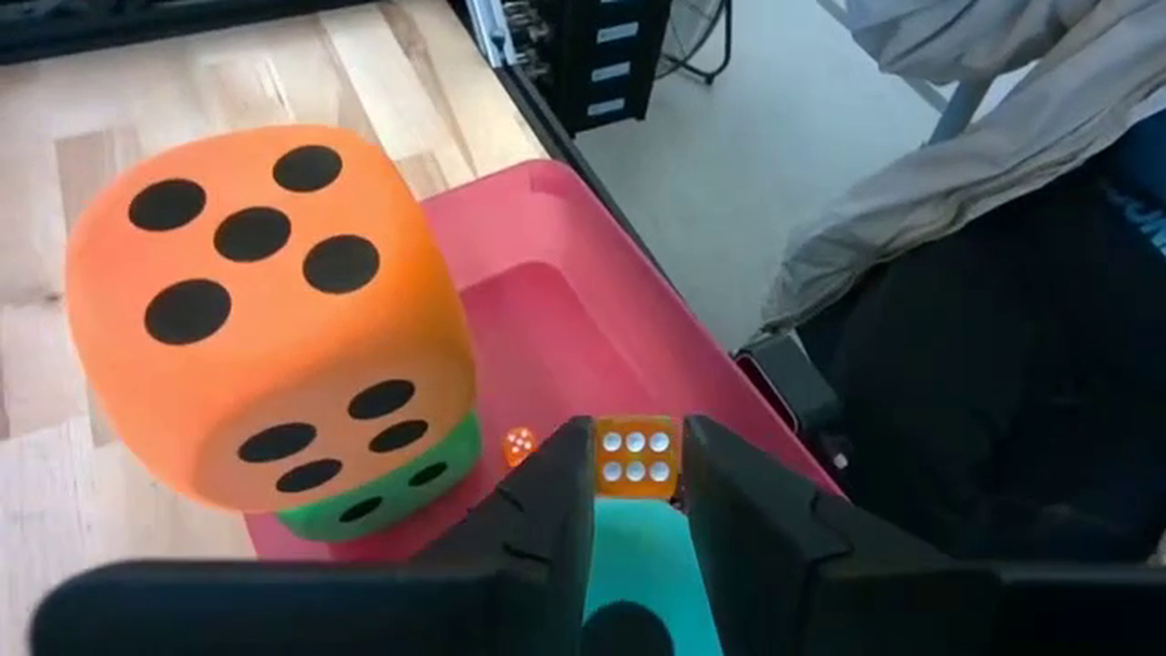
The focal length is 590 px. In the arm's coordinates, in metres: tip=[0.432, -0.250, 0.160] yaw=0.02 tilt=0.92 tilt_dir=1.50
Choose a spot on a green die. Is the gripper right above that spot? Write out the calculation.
Green die: pixel (354, 512)
Where the gripper would land: (642, 436)
Offset right in the image ~ -0.085 m
Offset up in the image ~ 0.019 m (measured parallel to the ground, though from here the point appears below the landing spot)
Image right, in the arm's axes = (cos(yaw), sin(yaw)) = (cos(0.02), sin(0.02)) = (1.000, 0.020)
Image up, in the arm's axes = (-sin(yaw), cos(yaw)) = (-0.020, 1.000)
Move = offset right * image right + offset up * image up = -0.085 * (1.000, 0.020) + 0.019 * (-0.020, 1.000) = (-0.085, 0.017) m
Goal = tip + move = (0.432, -0.250) + (-0.085, 0.017) = (0.347, -0.233) m
Distance to move = sqrt((-0.085)**2 + 0.017**2) = 0.087 m
Lined up (within 0.02 m)? 0.087 >= 0.02, so no
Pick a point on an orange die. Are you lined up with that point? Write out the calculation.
Orange die: pixel (268, 317)
Where the gripper would land: (642, 436)
Offset right in the image ~ -0.077 m
Offset up in the image ~ 0.028 m
Image right, in the arm's axes = (cos(yaw), sin(yaw)) = (cos(0.02), sin(0.02)) = (1.000, 0.020)
Image up, in the arm's axes = (-sin(yaw), cos(yaw)) = (-0.020, 1.000)
Move = offset right * image right + offset up * image up = -0.077 * (1.000, 0.020) + 0.028 * (-0.020, 1.000) = (-0.078, 0.026) m
Goal = tip + move = (0.432, -0.250) + (-0.078, 0.026) = (0.354, -0.224) m
Distance to move = sqrt((-0.078)**2 + 0.026**2) = 0.082 m
Lined up (within 0.02 m)? 0.082 >= 0.02, so no
